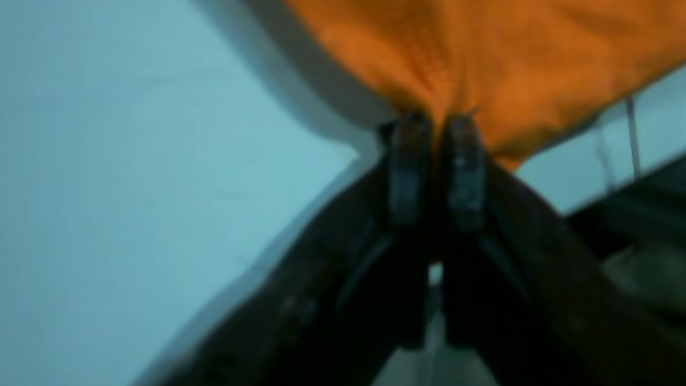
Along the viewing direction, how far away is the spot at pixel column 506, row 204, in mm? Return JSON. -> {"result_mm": 84}
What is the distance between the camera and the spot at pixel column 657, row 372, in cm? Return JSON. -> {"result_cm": 5.3}
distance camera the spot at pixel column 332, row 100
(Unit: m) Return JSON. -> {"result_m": 0.133}
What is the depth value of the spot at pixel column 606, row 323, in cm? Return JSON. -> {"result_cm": 6.0}
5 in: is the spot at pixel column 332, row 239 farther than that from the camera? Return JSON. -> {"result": false}
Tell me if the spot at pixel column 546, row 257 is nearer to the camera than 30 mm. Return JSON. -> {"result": false}
